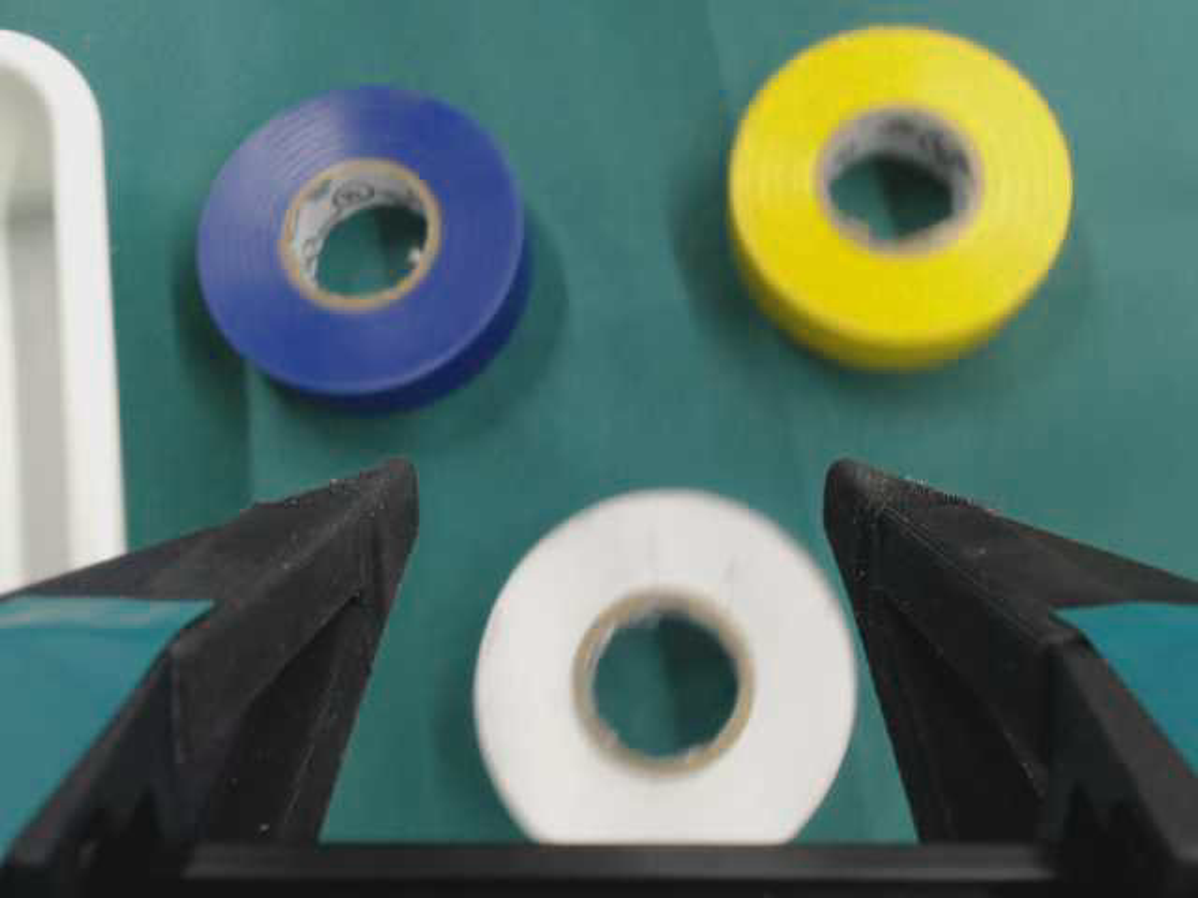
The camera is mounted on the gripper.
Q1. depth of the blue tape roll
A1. 27.5 cm

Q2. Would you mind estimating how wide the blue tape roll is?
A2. 7.5 cm

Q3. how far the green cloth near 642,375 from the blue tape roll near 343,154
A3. 8.6 cm

